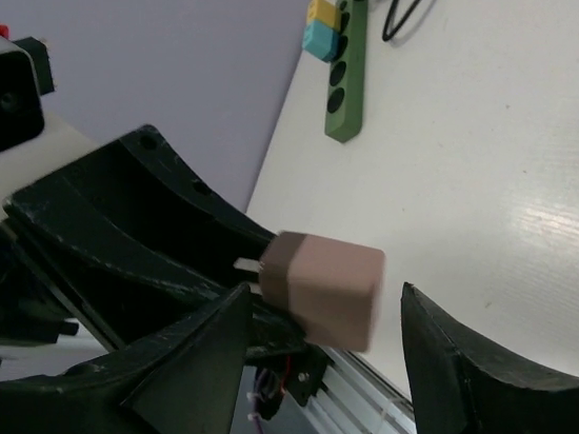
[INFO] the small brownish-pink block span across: 4.4 cm
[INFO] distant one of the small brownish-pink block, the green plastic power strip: the green plastic power strip
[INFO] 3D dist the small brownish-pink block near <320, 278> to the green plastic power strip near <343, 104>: 44.1 cm
